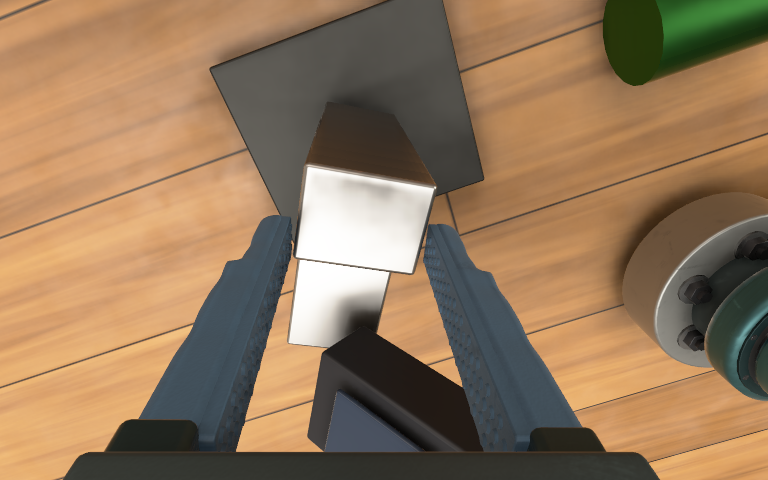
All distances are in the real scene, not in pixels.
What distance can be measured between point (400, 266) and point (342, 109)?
14.3 centimetres

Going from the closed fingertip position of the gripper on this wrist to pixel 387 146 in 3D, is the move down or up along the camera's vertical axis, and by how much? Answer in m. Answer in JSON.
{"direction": "up", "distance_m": 0.044}

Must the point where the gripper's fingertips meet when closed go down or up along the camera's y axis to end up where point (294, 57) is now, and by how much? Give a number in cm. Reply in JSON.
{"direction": "up", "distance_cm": 12.1}

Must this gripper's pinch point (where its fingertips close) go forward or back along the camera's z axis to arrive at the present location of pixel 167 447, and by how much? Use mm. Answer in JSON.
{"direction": "back", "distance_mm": 102}

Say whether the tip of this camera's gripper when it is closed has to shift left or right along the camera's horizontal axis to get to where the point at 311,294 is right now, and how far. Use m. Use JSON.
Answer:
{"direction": "left", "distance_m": 0.029}

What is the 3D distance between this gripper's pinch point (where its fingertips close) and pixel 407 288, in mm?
227

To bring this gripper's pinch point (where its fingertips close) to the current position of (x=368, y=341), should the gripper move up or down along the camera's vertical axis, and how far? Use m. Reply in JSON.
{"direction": "down", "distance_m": 0.053}

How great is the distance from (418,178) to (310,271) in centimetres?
8.8

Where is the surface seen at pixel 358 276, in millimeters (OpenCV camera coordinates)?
(-13, 19, 222)

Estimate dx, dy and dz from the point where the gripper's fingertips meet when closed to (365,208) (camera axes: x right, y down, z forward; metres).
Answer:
(0.003, -0.011, -0.010)

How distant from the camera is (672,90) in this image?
1.074ft

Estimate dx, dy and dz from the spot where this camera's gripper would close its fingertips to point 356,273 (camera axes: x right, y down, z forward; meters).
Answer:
(-0.005, 0.018, 0.054)

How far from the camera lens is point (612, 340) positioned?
434 millimetres

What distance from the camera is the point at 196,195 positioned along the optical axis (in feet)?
1.099

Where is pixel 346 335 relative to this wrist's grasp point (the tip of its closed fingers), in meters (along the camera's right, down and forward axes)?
(-0.012, 0.054, 0.071)

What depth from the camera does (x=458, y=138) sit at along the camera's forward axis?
311mm

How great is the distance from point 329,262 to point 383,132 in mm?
94

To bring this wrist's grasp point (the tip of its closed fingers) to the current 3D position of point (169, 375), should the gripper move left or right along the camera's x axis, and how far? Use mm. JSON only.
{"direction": "left", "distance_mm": 32}

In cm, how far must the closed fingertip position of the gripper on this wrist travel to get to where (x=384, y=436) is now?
8.7

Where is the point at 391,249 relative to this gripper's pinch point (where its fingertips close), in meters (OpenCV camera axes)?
(0.013, 0.004, -0.002)
